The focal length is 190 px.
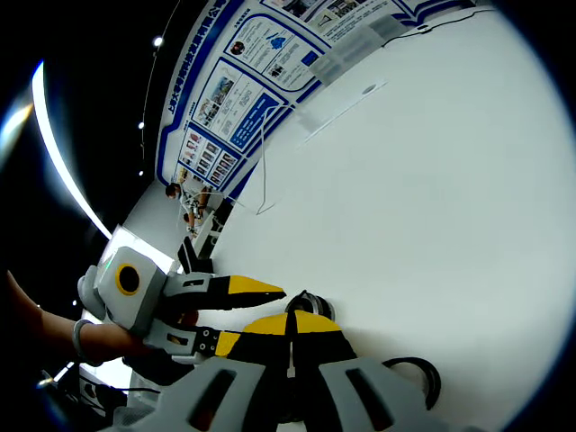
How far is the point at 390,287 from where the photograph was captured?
0.355 ft

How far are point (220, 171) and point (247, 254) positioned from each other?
3.247 metres

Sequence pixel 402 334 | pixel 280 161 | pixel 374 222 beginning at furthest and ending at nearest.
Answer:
pixel 280 161
pixel 374 222
pixel 402 334

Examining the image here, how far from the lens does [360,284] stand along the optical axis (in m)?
0.129

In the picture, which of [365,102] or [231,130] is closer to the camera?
[365,102]

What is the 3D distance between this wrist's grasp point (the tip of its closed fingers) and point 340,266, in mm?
54

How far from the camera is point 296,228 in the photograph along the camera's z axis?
0.255 metres

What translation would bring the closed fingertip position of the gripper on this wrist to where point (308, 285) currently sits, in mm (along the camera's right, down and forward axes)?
(12, -1, 49)

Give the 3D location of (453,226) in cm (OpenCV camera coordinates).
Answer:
(10.3, 0.3, 8.9)

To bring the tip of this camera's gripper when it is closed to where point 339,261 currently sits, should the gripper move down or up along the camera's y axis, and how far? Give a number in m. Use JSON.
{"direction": "up", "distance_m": 0.028}

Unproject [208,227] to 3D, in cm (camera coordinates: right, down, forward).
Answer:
(-96.2, 5.8, 206.3)

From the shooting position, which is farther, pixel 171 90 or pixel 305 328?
pixel 171 90

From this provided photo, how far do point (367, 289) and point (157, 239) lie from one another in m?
4.836

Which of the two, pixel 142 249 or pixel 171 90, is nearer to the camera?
pixel 171 90

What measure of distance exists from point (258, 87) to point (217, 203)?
5.221ft

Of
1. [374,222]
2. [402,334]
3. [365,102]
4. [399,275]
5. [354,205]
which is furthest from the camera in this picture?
[365,102]

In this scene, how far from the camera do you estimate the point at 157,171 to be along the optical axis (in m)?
3.593

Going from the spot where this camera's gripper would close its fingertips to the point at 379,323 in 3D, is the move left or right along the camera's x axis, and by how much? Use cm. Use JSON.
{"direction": "right", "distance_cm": 5.1}

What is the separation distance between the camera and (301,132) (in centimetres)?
56.5

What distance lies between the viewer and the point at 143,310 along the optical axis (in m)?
0.117

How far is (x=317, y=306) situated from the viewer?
0.414 feet

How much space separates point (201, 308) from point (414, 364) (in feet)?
0.585

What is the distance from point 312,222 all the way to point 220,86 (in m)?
2.507

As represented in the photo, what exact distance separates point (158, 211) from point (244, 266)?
473.3cm

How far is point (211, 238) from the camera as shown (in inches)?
83.21

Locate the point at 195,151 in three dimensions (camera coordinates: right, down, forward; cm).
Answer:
(-168.1, -124.2, 288.8)

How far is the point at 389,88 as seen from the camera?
25.5 centimetres
